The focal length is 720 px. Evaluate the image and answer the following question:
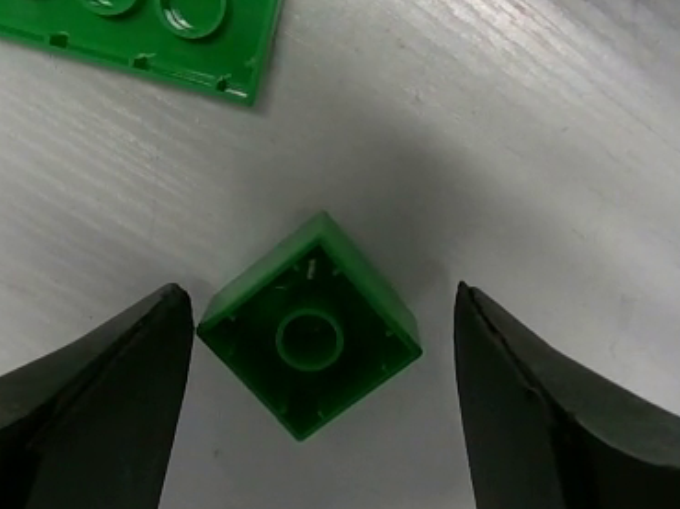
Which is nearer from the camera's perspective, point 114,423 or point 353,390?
point 114,423

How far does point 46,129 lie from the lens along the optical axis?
0.15 m

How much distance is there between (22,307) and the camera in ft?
0.54

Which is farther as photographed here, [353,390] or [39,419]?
[353,390]

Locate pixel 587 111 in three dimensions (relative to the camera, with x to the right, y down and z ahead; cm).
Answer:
(5.2, -3.0, 14.8)

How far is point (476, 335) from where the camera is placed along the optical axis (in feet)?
0.42

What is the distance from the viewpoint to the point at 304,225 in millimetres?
156

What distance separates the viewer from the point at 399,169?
152 mm

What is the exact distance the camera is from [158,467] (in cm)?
12.9

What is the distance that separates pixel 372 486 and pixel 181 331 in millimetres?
66

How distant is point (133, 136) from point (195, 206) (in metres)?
0.02

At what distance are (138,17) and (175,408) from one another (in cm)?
7.6

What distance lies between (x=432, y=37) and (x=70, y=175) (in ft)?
0.27

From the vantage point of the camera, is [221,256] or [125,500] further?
[221,256]

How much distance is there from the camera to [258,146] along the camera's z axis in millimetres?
151

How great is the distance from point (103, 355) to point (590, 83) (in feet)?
0.35

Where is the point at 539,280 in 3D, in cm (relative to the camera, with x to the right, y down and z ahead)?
(4.4, 0.6, 16.0)

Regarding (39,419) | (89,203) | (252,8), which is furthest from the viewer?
(89,203)

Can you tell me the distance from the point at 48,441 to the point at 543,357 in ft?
0.22

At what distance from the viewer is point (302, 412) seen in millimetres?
147

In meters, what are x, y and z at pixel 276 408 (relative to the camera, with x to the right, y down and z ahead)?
(-0.012, 0.030, 0.143)

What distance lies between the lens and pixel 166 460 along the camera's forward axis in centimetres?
13.6

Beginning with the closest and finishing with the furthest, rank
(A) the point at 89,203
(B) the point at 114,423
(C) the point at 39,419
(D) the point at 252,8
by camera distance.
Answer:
(C) the point at 39,419
(B) the point at 114,423
(D) the point at 252,8
(A) the point at 89,203
